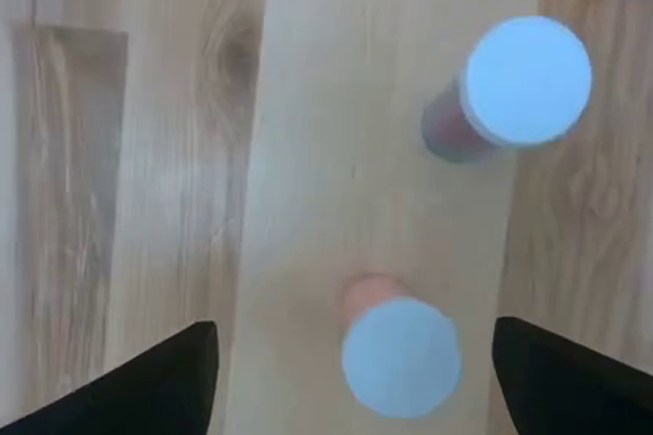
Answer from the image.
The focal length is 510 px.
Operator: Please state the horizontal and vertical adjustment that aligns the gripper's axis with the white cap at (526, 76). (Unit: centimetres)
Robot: right by 4, up by 5
